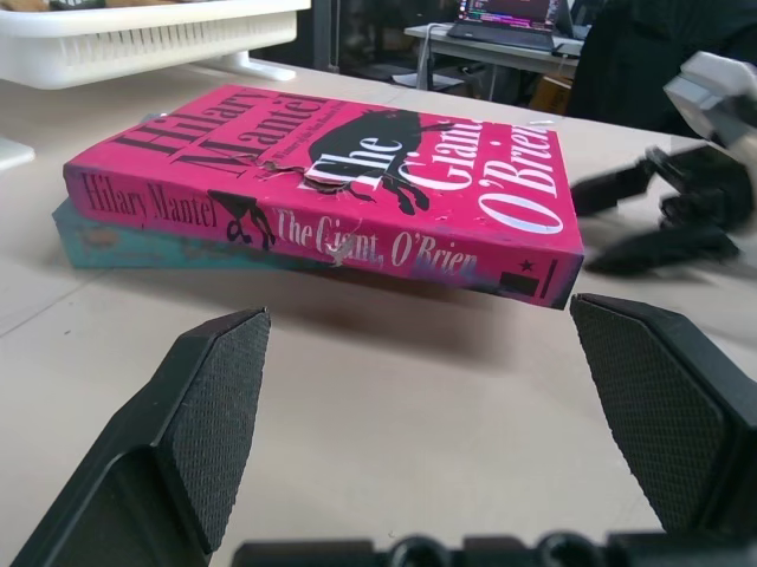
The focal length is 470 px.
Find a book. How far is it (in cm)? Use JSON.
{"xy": [403, 194], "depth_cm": 21.6}
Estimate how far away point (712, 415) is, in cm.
6.1
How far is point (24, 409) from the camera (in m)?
0.173
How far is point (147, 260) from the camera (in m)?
0.246
